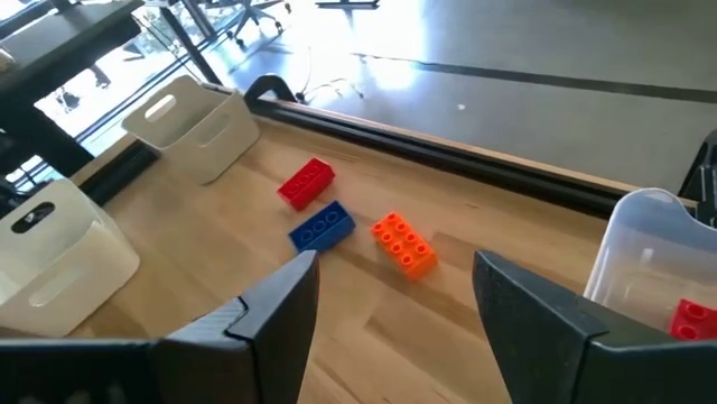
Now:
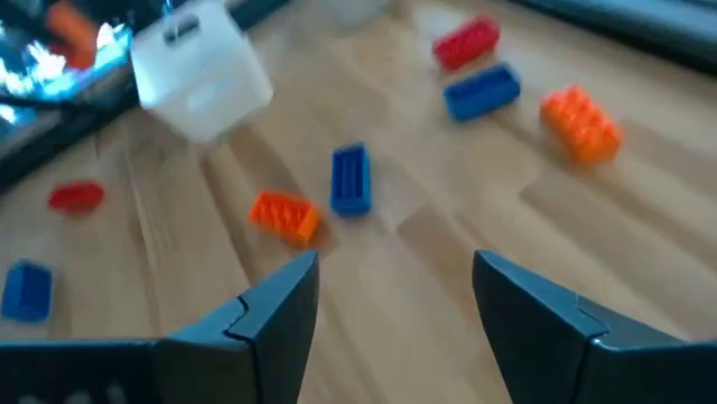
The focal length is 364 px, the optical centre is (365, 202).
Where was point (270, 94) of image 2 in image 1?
[137, 264]
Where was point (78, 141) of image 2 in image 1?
out of view
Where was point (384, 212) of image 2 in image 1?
hidden
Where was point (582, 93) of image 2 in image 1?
[397, 219]
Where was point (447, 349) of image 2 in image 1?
out of view
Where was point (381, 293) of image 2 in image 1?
out of view
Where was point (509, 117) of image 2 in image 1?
[350, 247]
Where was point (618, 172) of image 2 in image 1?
[439, 282]
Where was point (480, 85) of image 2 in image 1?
[318, 226]
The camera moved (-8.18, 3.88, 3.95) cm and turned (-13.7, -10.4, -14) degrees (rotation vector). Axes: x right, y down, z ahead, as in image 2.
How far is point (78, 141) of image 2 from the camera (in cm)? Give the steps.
Same point in image 1: out of view, so can't triangulate
Depth ≈ 57.5 cm
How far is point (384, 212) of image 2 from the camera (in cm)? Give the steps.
Same point in image 1: hidden, so can't triangulate
Depth ≈ 32.3 cm
